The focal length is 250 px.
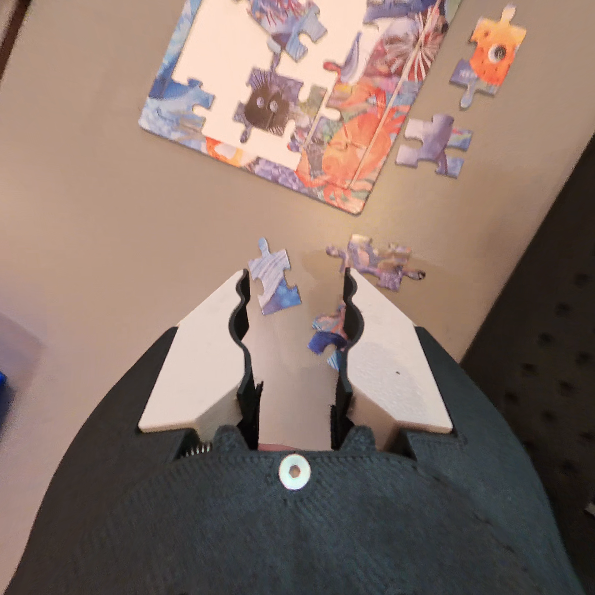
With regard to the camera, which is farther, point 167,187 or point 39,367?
point 39,367

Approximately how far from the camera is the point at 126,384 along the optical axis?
2.79 inches

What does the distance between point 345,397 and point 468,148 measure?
21.2cm

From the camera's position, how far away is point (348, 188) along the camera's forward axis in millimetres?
199

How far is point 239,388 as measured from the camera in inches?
2.75

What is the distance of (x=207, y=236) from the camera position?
0.717ft

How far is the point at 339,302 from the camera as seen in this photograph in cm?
20.0

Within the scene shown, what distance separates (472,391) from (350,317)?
0.048 meters

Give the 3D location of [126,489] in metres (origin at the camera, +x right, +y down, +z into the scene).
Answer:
(-0.034, 0.038, 0.050)

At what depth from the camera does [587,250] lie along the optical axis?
0.157 m

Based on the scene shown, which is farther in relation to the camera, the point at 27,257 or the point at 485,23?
the point at 27,257

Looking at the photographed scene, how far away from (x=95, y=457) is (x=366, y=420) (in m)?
0.064

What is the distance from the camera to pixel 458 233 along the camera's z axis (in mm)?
187

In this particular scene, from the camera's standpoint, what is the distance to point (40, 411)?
24.7 centimetres

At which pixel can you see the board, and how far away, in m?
(230, 46), 0.215 m

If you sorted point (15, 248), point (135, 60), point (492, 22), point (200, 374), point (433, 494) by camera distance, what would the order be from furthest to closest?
point (15, 248) > point (135, 60) > point (492, 22) > point (200, 374) > point (433, 494)

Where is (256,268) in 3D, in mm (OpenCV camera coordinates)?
(-34, -24, 211)

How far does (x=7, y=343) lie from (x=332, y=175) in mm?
354
